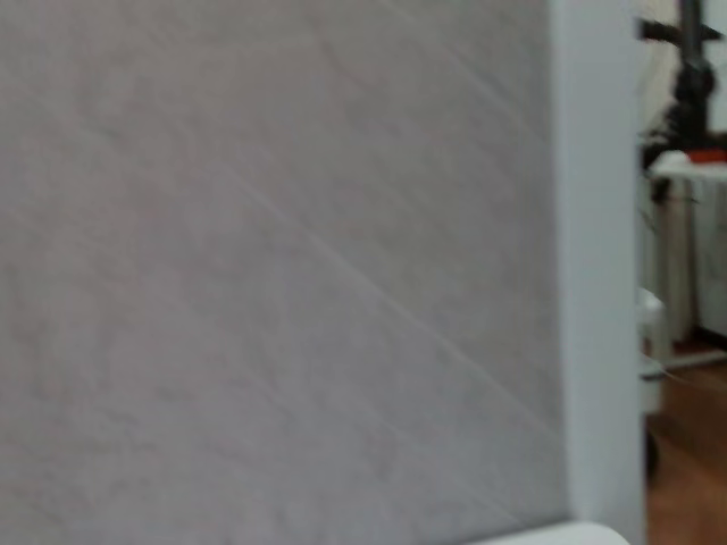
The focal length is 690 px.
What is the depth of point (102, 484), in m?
0.480
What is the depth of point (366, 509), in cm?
52.1
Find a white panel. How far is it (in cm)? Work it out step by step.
Location: (598, 284)
Endpoints: (558, 273), (636, 271)
Apparent span = sqrt((636 - 558)^2 + (273 - 271)^2) = 78 px
True span: about 6.1 cm
Depth = focal length * true span / apparent span = 690 * 6.1 / 78 = 54.0 cm
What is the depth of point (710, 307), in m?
2.576
